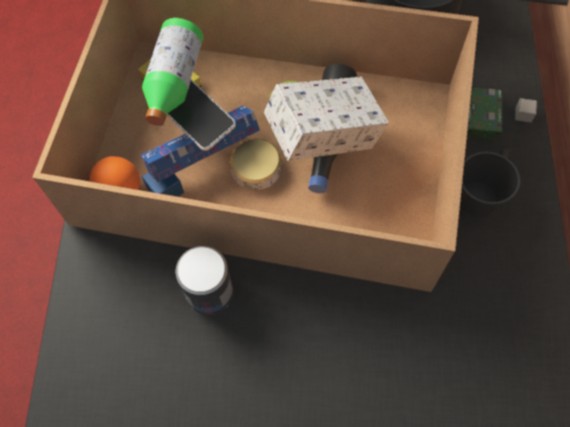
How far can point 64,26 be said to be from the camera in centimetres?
243.6

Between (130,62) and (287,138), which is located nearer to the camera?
(287,138)

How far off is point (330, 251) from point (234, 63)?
1.477ft

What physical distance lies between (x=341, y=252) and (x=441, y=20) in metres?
0.408

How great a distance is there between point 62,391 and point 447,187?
652 mm

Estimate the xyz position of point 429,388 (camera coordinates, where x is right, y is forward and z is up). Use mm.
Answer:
(211, 987, -255)

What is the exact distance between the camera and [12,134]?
88.18 inches

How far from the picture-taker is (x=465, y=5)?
4.231ft

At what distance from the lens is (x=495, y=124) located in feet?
3.756

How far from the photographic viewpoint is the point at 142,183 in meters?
1.133

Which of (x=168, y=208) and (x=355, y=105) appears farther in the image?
(x=355, y=105)

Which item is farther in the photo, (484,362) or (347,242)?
(484,362)

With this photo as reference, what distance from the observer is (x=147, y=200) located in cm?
94.5

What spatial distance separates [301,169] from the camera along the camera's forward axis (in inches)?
44.90

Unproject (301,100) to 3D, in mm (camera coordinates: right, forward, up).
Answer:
(25, 1006, 169)

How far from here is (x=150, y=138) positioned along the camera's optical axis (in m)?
1.172

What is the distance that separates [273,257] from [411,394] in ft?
0.945
